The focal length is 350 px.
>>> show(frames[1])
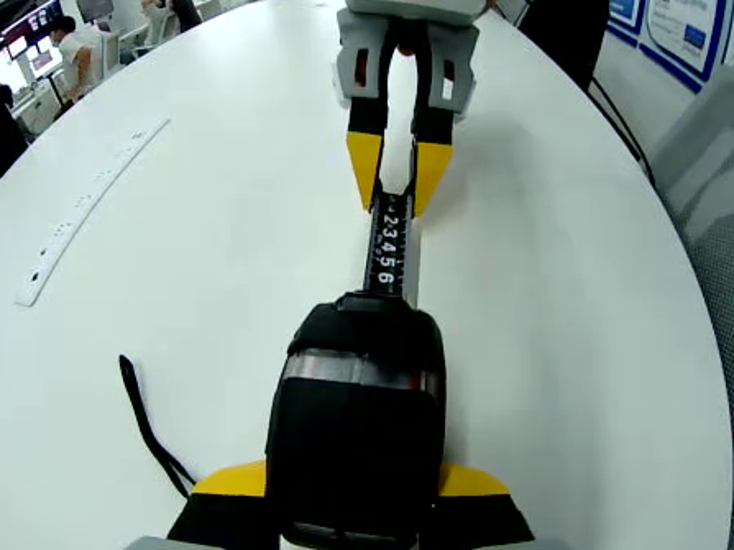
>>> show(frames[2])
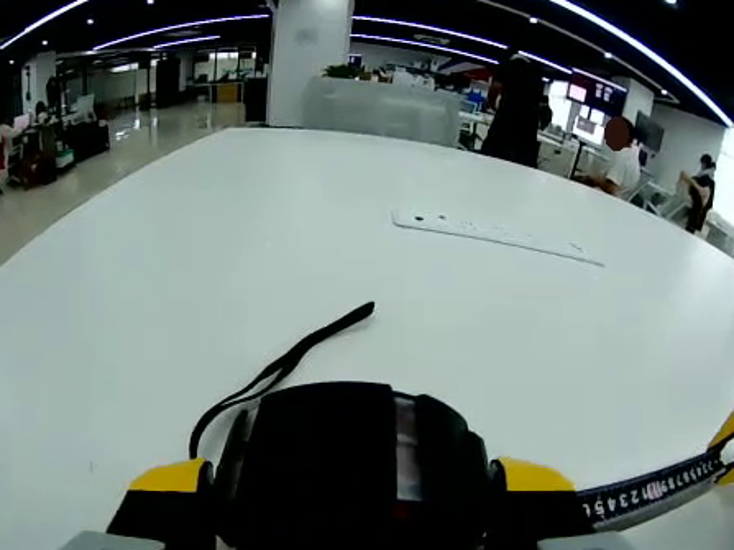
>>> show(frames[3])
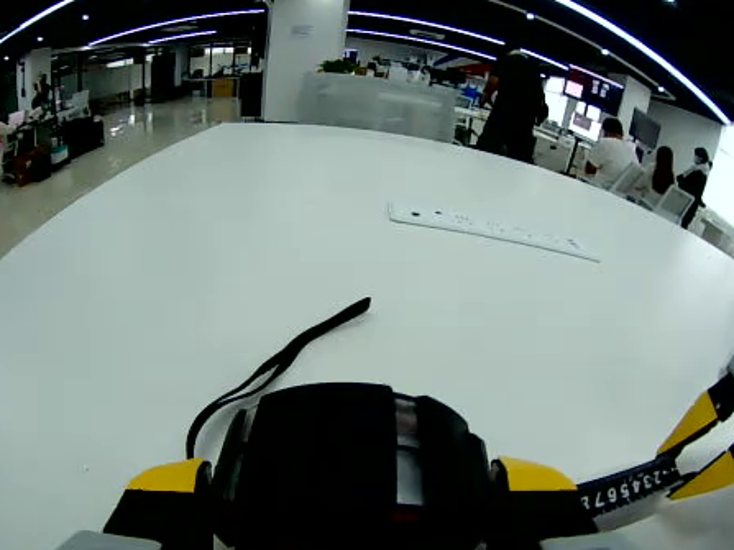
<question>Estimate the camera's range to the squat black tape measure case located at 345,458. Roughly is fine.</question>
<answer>79 millimetres.</answer>
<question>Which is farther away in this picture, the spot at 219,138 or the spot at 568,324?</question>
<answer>The spot at 219,138.</answer>
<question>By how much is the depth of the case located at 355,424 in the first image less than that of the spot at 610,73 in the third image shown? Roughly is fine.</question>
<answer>4304 millimetres.</answer>
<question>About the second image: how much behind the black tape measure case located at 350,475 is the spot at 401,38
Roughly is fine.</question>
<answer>5121 millimetres.</answer>
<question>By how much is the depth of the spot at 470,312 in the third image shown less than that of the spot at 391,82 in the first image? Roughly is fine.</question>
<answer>128 millimetres.</answer>
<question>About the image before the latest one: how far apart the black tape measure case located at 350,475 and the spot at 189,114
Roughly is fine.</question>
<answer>6237 millimetres.</answer>
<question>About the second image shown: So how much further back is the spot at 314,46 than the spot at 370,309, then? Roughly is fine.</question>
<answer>3900 millimetres.</answer>
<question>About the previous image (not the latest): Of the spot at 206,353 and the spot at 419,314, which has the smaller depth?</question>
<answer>The spot at 206,353.</answer>
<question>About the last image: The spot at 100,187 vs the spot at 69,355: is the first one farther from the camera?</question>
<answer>Yep.</answer>
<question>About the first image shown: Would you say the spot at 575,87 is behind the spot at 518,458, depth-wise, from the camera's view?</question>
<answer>Yep.</answer>
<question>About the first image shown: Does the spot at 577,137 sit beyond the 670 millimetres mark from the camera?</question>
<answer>Nope.</answer>
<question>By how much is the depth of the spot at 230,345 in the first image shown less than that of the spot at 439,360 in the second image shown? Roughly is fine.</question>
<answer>35 millimetres.</answer>
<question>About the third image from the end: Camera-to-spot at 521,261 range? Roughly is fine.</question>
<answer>213 millimetres.</answer>
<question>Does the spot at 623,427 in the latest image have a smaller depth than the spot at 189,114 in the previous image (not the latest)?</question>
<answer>Yep.</answer>
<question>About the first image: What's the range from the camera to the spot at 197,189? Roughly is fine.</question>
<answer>281 millimetres.</answer>
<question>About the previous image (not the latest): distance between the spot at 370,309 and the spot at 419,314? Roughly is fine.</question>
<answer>41 millimetres.</answer>
